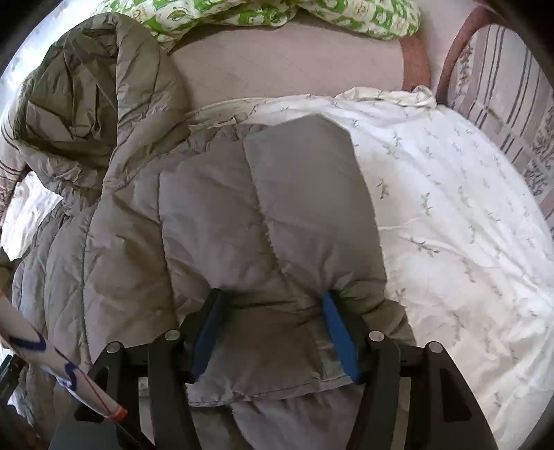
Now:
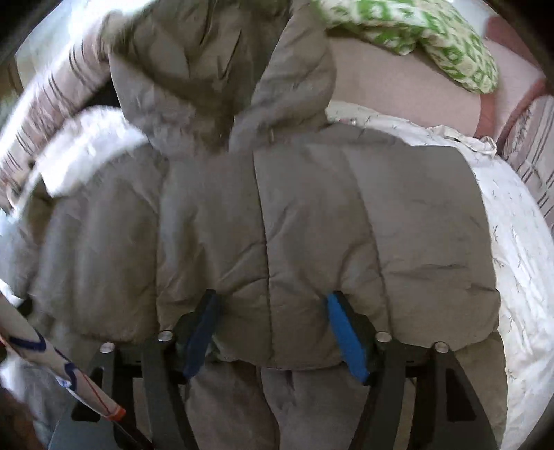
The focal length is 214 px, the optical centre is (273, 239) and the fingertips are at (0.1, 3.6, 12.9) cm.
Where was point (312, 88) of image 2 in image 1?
[156, 111]
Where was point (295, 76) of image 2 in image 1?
[139, 106]
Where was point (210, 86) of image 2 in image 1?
[93, 138]
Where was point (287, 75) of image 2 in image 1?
[132, 108]
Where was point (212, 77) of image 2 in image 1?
[90, 131]
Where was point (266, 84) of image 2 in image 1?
[122, 123]
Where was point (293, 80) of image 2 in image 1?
[139, 111]
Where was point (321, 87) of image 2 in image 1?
[163, 106]
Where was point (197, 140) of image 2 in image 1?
[82, 196]
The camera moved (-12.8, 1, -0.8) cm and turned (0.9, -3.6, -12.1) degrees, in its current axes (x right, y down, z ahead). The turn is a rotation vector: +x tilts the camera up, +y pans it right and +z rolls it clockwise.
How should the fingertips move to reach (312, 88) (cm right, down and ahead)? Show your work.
Same point in image 1: (156, 111)
Lens distortion: too large to triangulate
Estimated depth ≈ 19.5 cm
Right of the camera ≈ 4.4 cm
Down from the camera ≈ -17.1 cm
Offset = (right, down, depth) − fingertips = (4.4, -17.1, 19.5) − (0.1, 3.6, 12.9) = (4.3, -20.7, 6.6) cm
Would closing now pinch that exact spot? no
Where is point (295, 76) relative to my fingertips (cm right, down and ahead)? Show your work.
Same point in image 1: (139, 106)
Lens distortion: too large to triangulate
Estimated depth ≈ 18.7 cm
Right of the camera ≈ 2.4 cm
Down from the camera ≈ -18.2 cm
Offset = (right, down, depth) − fingertips = (2.4, -18.2, 18.7) − (0.1, 3.6, 12.9) = (2.3, -21.8, 5.8) cm
Would closing now pinch that exact spot? no
